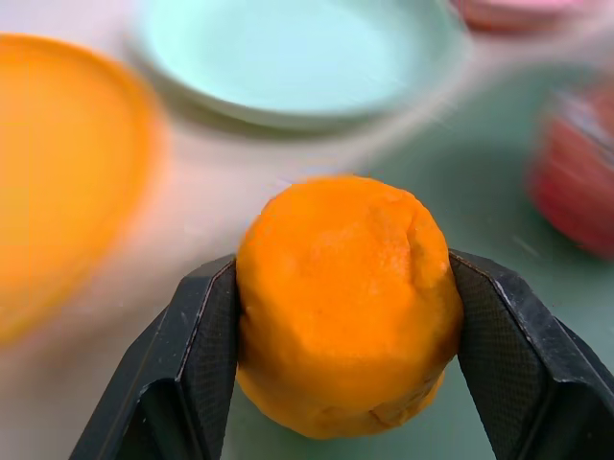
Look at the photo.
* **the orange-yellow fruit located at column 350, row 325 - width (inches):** 2.0
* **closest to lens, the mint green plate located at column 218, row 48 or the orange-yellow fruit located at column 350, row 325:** orange-yellow fruit
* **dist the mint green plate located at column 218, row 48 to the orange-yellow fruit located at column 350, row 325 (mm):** 221
